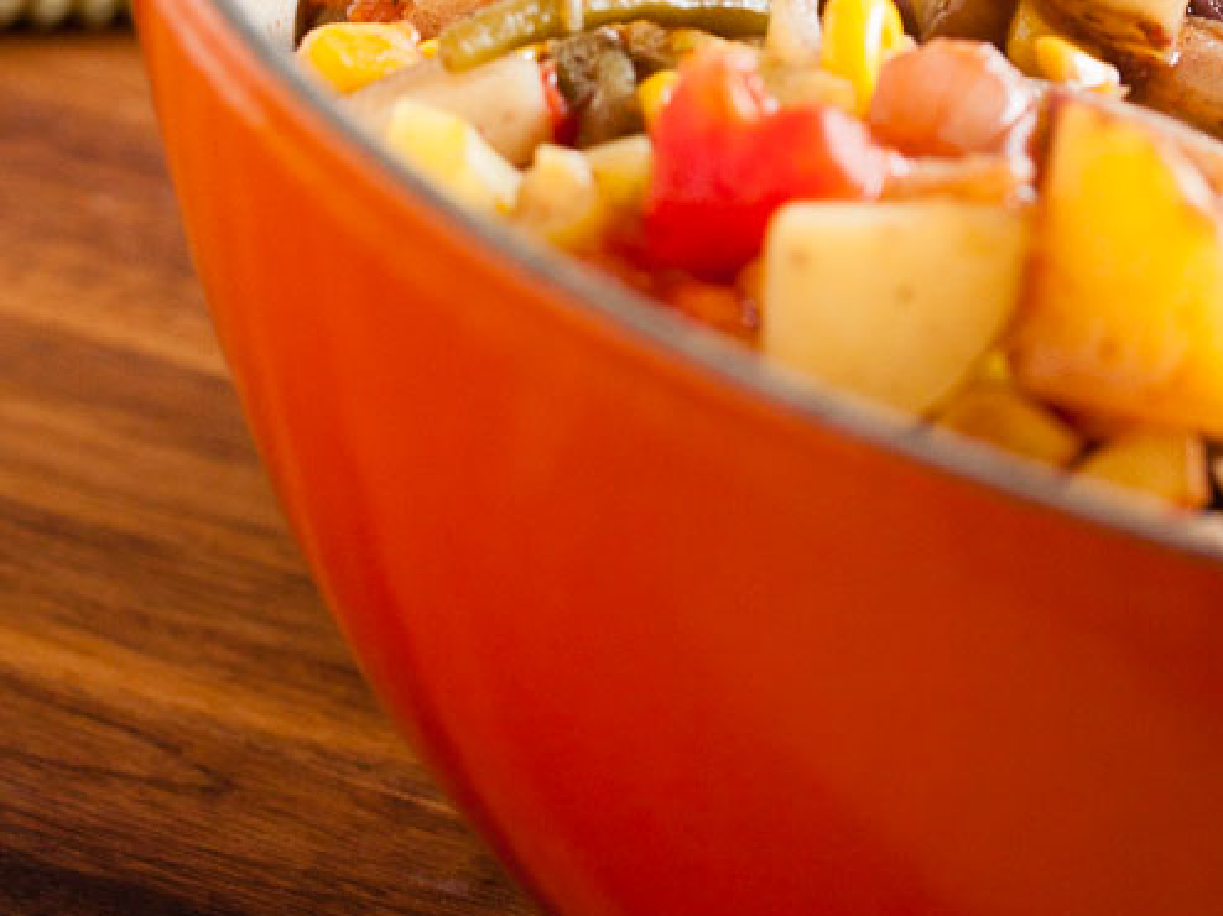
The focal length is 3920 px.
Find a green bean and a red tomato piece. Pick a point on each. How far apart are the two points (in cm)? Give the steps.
Green bean: at (605, 11), depth ≈ 39.2 cm
Red tomato piece: at (743, 164), depth ≈ 34.0 cm
Offset across the image ≈ 1.9 cm
Depth offset = 39.2 - 34.0 = 5.2 cm
Straight-line distance = sqrt(offset across the image^2 + depth offset^2) = sqrt(1.9^2 + 5.2^2) = 5.5 cm
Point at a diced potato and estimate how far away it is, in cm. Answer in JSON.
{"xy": [1135, 285], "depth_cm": 32.2}
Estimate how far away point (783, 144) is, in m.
0.338
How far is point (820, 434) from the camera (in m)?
0.285
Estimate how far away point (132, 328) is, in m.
0.471
